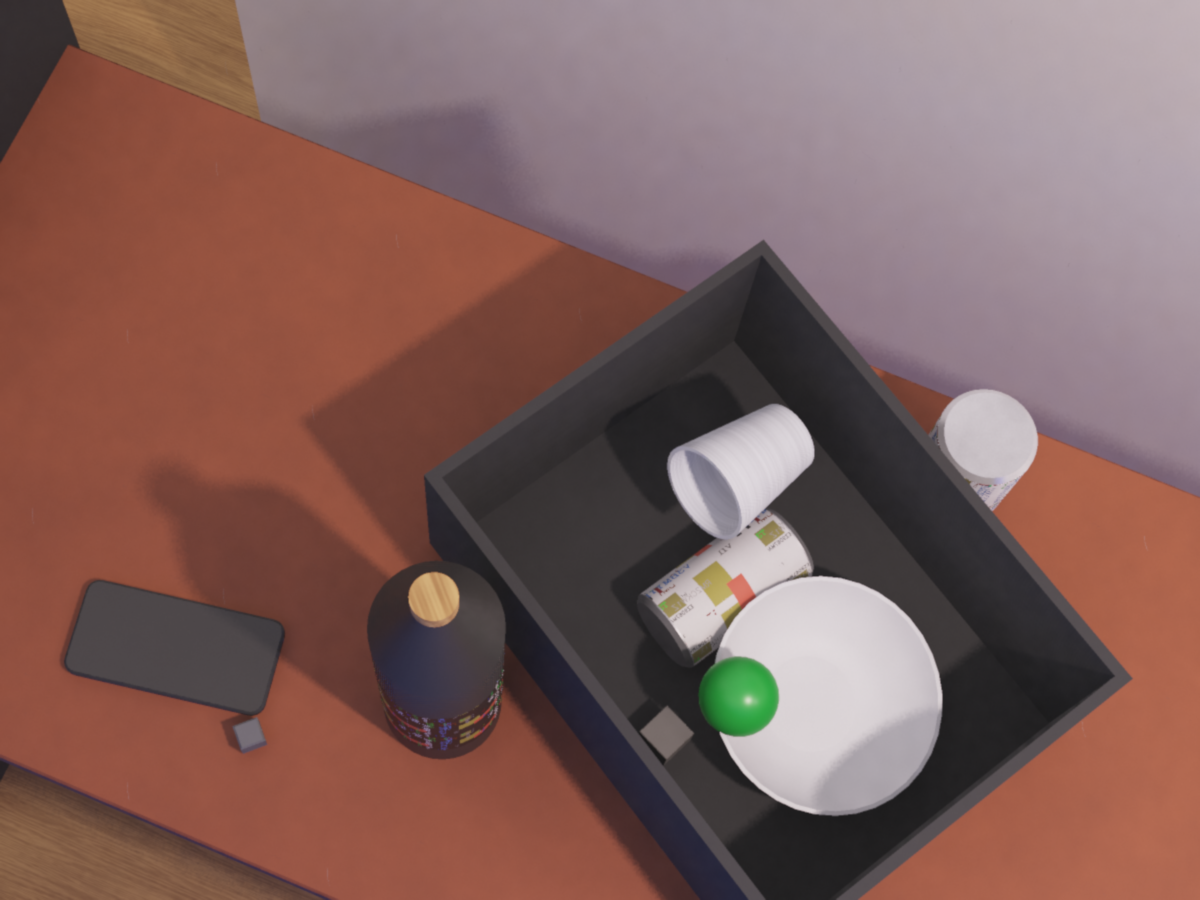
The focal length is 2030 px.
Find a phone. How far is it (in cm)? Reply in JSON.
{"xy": [175, 647], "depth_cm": 150.2}
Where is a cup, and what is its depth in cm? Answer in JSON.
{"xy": [746, 465], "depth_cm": 143.3}
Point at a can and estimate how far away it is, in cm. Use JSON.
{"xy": [987, 441], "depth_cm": 148.1}
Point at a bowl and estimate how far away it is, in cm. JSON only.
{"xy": [836, 696], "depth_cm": 151.7}
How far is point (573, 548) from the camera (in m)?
1.549
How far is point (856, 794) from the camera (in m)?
1.474
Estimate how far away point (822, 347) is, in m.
1.460
